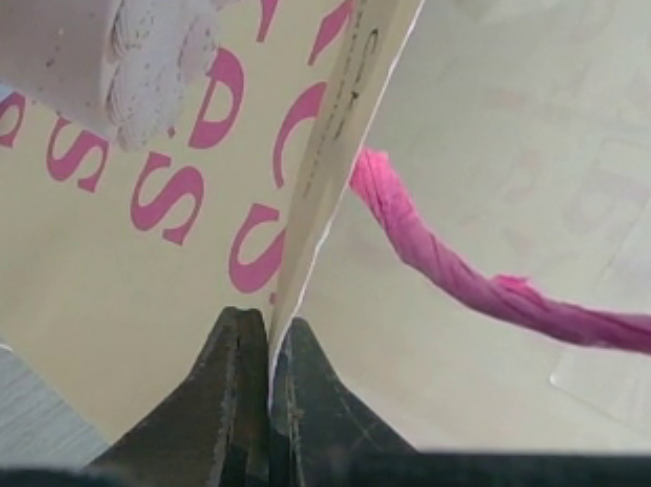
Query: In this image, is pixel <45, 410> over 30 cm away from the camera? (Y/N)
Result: Y
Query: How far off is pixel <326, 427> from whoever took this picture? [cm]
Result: 9.1 cm
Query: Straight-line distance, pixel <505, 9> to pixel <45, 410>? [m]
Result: 0.260 m
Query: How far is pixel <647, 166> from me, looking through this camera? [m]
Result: 0.228 m
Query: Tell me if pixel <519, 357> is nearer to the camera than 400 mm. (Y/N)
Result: Y
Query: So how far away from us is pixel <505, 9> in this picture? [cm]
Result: 24.1 cm
